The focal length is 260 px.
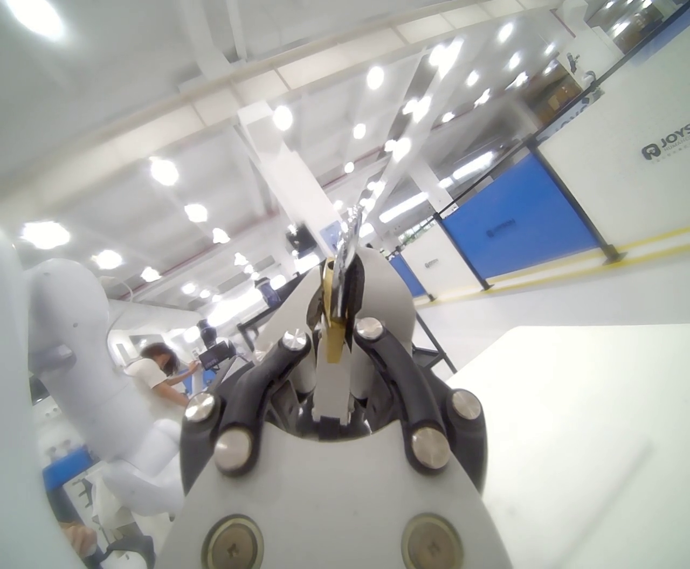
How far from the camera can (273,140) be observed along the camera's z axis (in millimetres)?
2657

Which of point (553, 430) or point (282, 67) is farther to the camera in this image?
point (282, 67)

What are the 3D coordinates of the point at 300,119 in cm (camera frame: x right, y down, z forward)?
(-50.4, -207.8, 338.6)

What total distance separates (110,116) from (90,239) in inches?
66.02

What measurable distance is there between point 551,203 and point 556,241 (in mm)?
378

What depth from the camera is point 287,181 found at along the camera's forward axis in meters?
2.709

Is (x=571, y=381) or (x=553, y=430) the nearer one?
(x=553, y=430)

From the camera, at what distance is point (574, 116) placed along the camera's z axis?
1596 millimetres

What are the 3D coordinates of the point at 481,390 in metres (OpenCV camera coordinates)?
(0.299, 0.241, 0.530)

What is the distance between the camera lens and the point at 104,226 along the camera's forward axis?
3.139 meters

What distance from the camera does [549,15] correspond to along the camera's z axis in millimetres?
3724

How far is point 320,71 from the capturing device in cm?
268.7

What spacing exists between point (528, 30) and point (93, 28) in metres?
5.881

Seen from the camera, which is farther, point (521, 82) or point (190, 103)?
point (521, 82)

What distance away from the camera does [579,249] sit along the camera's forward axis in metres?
2.093

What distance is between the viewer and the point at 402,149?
4.864m

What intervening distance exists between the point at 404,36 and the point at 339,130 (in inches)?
57.04

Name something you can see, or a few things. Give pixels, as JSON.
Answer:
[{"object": "silver shackle", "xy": [346, 243]}]
